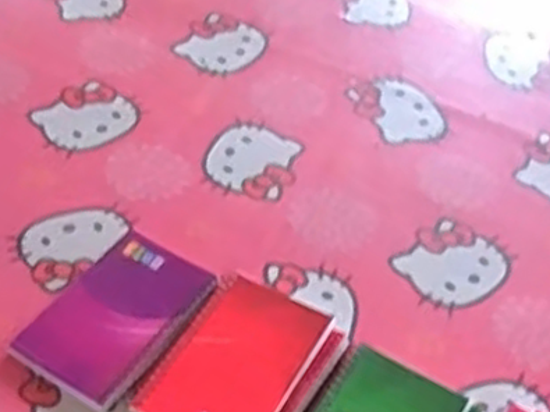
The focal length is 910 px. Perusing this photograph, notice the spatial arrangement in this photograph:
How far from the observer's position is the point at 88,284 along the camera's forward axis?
63.4cm

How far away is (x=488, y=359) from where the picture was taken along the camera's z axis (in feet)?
2.05

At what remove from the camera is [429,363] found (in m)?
0.62

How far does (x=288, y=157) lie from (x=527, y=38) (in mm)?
295

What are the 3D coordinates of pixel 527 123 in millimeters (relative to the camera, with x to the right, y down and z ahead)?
(217, -71, 802)

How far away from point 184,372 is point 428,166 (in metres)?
0.28

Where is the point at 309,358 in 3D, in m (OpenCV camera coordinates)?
(0.023, 0.101, 0.601)

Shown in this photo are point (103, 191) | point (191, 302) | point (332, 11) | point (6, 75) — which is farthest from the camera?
point (332, 11)

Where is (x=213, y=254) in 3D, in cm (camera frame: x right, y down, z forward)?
(-4.4, 3.5, 65.9)

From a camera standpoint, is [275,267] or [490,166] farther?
[490,166]

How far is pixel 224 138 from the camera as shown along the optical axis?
0.75 m

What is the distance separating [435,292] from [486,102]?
0.762 ft

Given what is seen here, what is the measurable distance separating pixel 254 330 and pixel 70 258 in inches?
5.82

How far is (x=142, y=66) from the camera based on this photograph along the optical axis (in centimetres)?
80.4

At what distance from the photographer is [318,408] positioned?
0.58 meters

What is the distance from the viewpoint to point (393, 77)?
83.0 centimetres

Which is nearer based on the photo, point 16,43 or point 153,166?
point 153,166

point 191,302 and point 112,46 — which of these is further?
point 112,46

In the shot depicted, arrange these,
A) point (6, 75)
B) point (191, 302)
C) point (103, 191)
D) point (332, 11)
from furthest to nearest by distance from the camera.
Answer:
1. point (332, 11)
2. point (6, 75)
3. point (103, 191)
4. point (191, 302)

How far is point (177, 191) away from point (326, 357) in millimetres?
187

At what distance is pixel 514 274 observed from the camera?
678 millimetres

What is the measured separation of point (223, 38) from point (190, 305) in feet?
1.03

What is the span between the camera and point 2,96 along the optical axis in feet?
2.51
